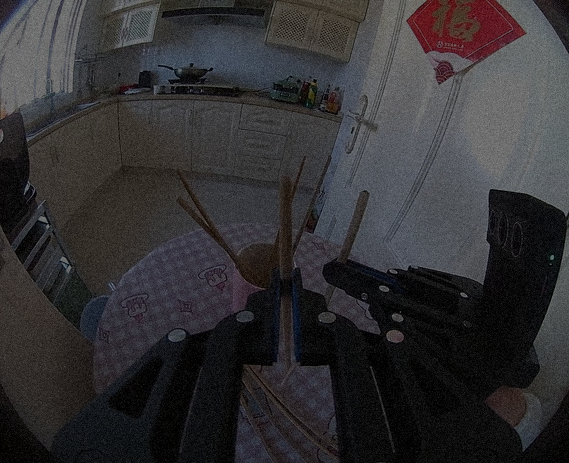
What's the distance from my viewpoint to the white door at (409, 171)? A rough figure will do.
0.52 metres
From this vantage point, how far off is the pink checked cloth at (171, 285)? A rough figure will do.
0.32 metres
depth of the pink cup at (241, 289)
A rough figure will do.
0.25 metres
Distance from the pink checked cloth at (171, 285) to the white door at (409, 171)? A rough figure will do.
0.61 metres
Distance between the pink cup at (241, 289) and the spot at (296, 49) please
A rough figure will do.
2.06 metres
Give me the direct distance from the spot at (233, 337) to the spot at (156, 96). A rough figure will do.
2.00 metres
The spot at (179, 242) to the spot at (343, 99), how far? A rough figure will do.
1.77 metres
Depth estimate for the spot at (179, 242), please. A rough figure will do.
0.40 metres
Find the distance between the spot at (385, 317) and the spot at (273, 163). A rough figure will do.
1.85 metres
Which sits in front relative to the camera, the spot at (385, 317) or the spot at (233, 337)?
the spot at (233, 337)
